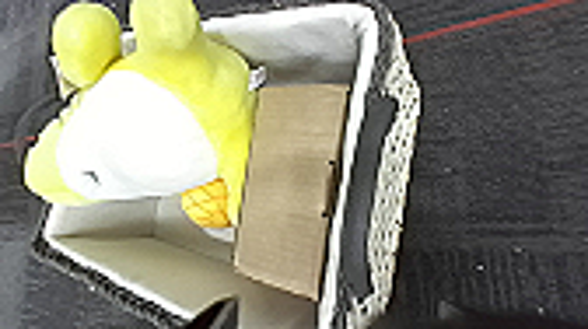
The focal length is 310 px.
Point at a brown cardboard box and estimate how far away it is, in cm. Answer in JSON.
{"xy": [302, 113], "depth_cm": 24.6}
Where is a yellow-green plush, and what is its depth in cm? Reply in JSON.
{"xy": [152, 138], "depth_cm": 26.7}
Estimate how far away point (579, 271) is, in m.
0.272
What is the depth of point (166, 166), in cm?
28.3
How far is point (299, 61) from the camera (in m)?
0.309
